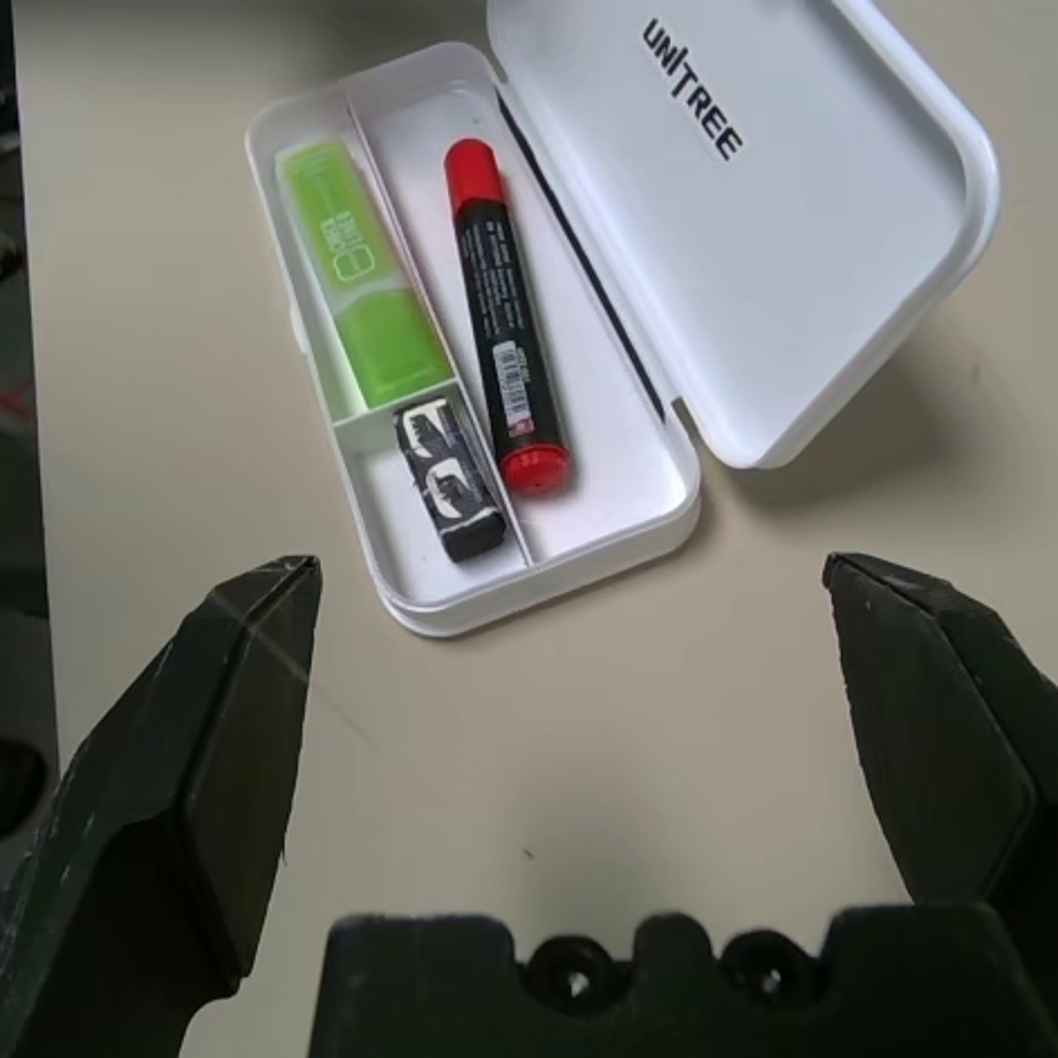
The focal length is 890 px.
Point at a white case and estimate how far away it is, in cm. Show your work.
Pixel: (601, 521)
Opposite edges: (314, 379), (976, 122)
Apparent size = sqrt((976 - 314)^2 + (379 - 122)^2) = 710 px
True size ≈ 16.9 cm
Distance = focal length * true size / apparent size = 890 * 16.9 / 710 = 21.2 cm
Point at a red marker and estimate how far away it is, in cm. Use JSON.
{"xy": [509, 337], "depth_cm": 23.9}
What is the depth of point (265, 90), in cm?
31.6
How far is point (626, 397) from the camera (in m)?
0.240
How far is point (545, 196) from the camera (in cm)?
27.2
